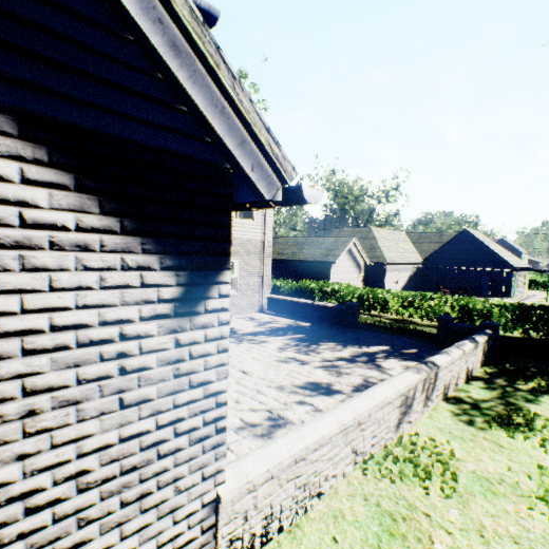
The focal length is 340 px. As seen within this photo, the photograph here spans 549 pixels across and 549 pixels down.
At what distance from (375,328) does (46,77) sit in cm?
1330

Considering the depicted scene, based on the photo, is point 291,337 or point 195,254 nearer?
point 195,254

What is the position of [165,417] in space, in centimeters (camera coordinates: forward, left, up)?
(256, 80, -106)

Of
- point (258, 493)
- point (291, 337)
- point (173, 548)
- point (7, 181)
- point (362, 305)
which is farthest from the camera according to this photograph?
point (362, 305)

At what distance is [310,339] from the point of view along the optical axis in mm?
11449

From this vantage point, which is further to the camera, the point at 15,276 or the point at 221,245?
the point at 221,245

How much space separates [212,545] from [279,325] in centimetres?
1066

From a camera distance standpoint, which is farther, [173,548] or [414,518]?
[414,518]

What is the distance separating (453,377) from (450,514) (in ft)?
13.5

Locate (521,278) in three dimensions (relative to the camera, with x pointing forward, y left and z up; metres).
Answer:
(39.25, -30.13, -0.46)

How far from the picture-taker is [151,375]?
2471 mm

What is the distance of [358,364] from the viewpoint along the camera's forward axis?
8827mm

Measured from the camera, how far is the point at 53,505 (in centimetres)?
210

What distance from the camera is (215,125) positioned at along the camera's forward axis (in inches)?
87.8

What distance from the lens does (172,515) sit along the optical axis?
266cm

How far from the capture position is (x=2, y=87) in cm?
183

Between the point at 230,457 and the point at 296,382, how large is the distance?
2998mm

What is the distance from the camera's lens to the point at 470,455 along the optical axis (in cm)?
479

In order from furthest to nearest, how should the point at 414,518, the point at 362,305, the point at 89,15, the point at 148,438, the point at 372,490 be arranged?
the point at 362,305, the point at 372,490, the point at 414,518, the point at 148,438, the point at 89,15

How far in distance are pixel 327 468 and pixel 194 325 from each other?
266cm

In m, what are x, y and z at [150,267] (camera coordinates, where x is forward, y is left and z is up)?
(2.42, 0.85, 0.05)

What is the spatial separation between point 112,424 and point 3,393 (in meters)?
0.66

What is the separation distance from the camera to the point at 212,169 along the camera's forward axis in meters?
2.71
